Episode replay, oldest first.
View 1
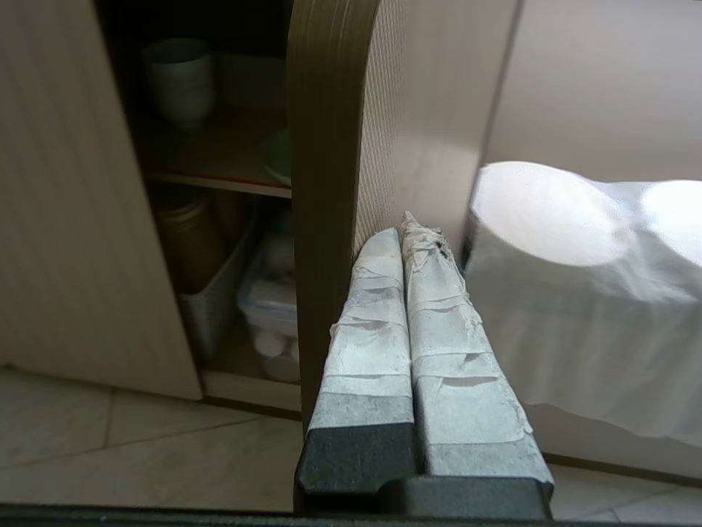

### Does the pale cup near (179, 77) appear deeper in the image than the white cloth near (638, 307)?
yes

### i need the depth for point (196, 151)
0.784 metres

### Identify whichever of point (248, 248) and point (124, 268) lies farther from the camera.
point (248, 248)

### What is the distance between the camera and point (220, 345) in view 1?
0.977 metres

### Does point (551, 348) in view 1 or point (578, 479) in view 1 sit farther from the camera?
point (578, 479) in view 1

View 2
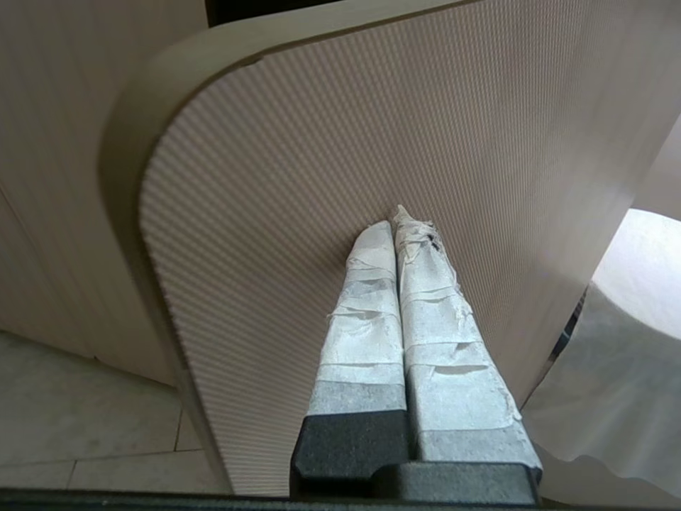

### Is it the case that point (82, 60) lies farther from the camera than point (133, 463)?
no

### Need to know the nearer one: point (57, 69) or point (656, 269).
point (57, 69)

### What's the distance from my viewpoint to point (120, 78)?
0.492 metres

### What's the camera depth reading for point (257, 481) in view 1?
0.879 metres

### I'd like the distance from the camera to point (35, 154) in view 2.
0.621 metres

